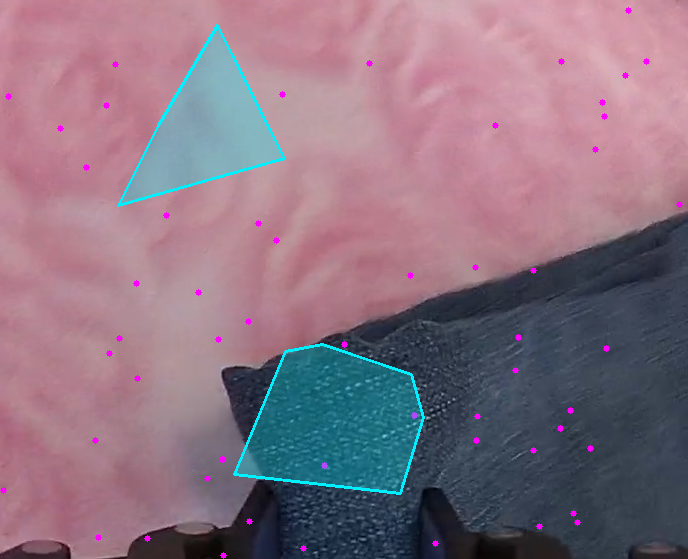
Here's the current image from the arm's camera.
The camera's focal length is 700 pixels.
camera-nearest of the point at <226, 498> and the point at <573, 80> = The point at <226, 498>
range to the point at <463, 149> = 28.5cm
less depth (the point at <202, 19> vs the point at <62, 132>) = The point at <62, 132>
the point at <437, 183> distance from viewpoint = 26.6cm
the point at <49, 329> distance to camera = 16.3cm
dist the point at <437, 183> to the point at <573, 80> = 16.1cm
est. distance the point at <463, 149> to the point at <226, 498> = 17.6cm
